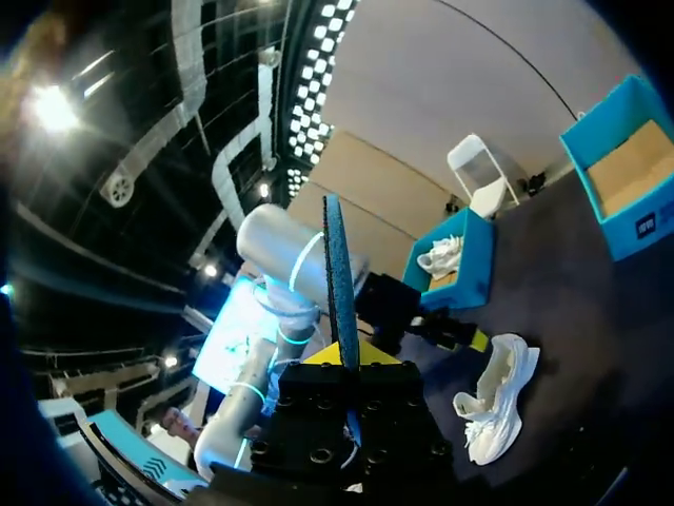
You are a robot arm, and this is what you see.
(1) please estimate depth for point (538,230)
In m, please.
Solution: 0.46 m
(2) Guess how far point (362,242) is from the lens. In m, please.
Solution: 2.66 m
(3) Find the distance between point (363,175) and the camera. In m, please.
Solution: 2.71 m
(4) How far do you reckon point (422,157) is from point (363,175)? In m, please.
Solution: 1.07 m
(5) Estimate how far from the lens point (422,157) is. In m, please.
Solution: 1.77 m
